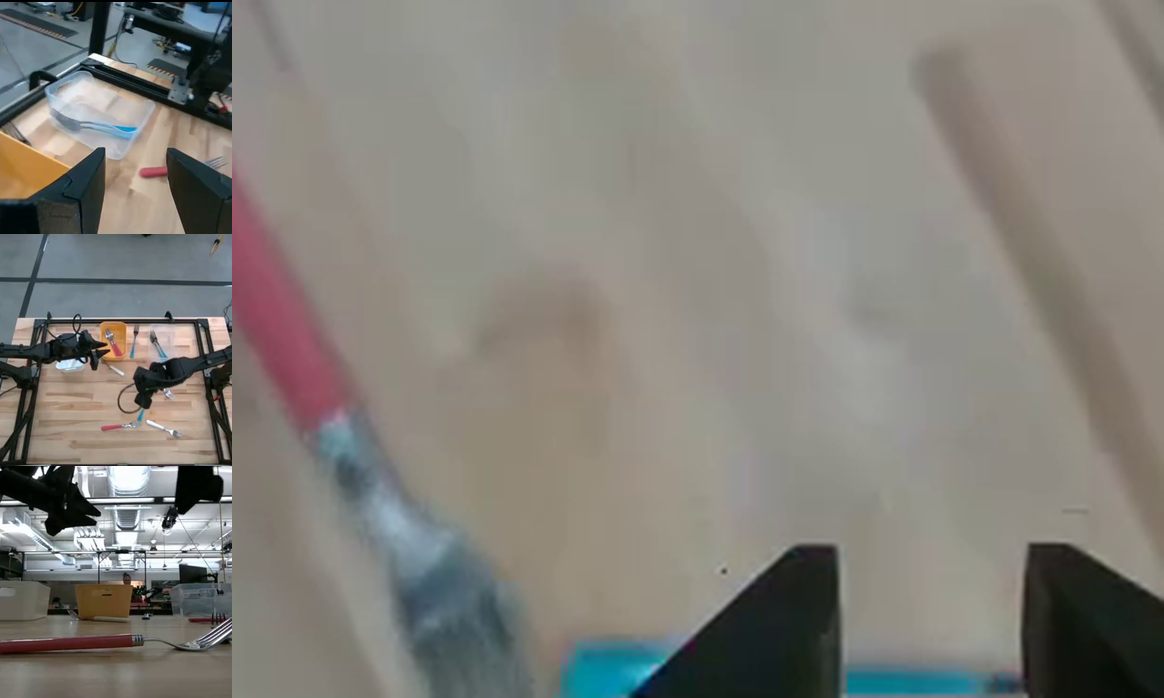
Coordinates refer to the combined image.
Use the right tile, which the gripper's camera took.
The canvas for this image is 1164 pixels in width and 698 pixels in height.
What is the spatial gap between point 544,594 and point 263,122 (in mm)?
133

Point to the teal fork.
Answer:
[600,681]

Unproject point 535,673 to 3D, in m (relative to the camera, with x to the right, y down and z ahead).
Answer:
(-0.037, 0.075, 0.289)

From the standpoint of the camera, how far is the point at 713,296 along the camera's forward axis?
0.937 feet

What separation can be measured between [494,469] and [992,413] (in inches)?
4.58

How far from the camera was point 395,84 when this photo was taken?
307 millimetres

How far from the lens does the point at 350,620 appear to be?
0.301 metres

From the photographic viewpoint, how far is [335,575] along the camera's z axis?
30.3cm

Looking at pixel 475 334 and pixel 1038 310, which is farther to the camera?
pixel 475 334

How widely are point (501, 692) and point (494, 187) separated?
118mm

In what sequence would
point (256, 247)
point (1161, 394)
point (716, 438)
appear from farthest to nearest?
point (256, 247), point (716, 438), point (1161, 394)

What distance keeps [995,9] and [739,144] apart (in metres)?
0.065

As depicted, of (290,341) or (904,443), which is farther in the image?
(290,341)

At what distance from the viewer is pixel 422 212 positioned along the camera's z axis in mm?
304

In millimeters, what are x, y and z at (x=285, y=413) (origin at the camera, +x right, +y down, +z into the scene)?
(-97, 16, 308)

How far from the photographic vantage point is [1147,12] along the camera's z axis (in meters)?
0.266

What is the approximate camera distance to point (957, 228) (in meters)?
0.273

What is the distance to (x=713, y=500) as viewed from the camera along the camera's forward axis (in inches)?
11.13
